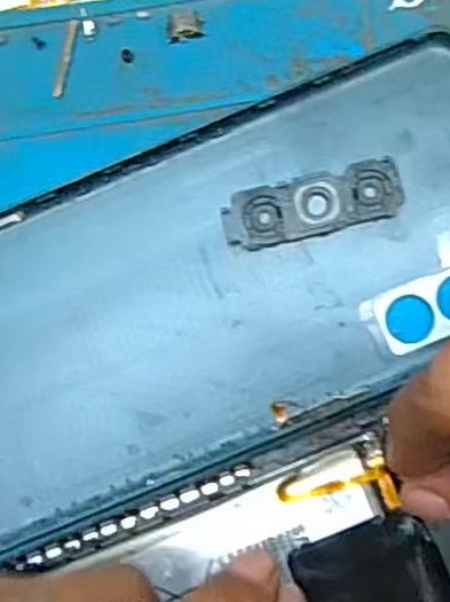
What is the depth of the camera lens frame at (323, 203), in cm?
18.0
